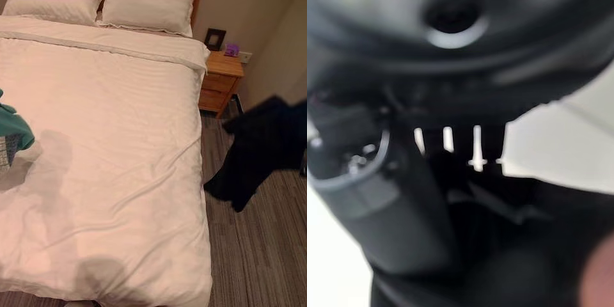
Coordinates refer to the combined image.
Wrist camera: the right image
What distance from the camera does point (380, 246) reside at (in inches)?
3.15

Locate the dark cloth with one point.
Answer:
(499, 255)

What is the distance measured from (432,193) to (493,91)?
0.047 meters

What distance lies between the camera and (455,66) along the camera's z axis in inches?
2.12

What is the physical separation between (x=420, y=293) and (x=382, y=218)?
0.155 ft

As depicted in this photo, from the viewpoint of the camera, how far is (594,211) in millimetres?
97

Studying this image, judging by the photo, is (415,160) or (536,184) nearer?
(415,160)

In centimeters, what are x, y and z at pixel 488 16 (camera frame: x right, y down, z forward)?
(0.7, -3.2, 4.6)

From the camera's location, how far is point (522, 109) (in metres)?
0.070

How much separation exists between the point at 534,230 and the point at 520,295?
0.097 ft

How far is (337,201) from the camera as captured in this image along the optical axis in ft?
0.222

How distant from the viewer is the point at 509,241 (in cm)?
9.5

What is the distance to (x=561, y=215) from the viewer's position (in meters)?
0.101

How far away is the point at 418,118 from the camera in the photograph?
2.71 inches

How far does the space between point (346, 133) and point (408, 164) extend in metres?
0.022

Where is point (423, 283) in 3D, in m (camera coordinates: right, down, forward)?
(-0.018, 0.063, 0.091)

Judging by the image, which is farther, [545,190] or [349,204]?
[545,190]
